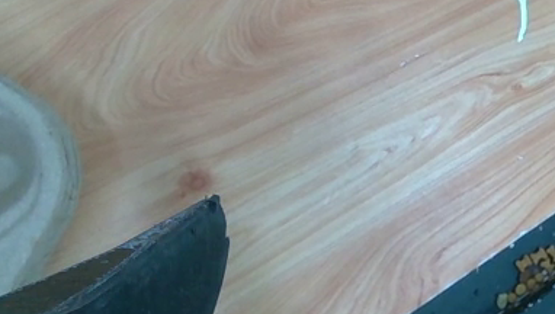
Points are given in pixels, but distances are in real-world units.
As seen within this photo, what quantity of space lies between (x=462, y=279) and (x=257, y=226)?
4.81 inches

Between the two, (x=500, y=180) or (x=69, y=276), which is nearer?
(x=69, y=276)

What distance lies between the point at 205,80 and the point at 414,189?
12.3 cm

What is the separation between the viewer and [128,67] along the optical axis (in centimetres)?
32.7

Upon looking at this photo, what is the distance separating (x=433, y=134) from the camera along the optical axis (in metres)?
0.339

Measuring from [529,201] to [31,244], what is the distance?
0.813 feet

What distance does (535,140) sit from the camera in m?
0.345

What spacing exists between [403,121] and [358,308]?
0.102 meters

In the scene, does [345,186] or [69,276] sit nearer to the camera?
[69,276]

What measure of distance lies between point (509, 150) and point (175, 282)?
26.8 cm

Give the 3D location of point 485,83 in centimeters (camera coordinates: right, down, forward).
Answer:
(11.9, -4.2, 34.5)

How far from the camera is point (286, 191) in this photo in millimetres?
329

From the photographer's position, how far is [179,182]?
0.324 m

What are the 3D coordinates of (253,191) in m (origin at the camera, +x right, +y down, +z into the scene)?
(-0.010, 0.017, 0.327)

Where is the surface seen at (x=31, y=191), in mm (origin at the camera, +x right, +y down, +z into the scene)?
(-84, 12, 243)

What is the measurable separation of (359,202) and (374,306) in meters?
0.054

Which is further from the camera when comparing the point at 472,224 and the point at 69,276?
the point at 472,224

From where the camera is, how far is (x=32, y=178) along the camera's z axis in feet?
0.800

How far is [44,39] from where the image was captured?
0.325 metres

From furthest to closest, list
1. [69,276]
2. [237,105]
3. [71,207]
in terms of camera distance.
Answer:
[237,105], [71,207], [69,276]

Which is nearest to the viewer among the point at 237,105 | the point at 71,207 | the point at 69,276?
the point at 69,276

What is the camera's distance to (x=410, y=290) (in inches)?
12.97

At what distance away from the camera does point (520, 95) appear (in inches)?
13.63
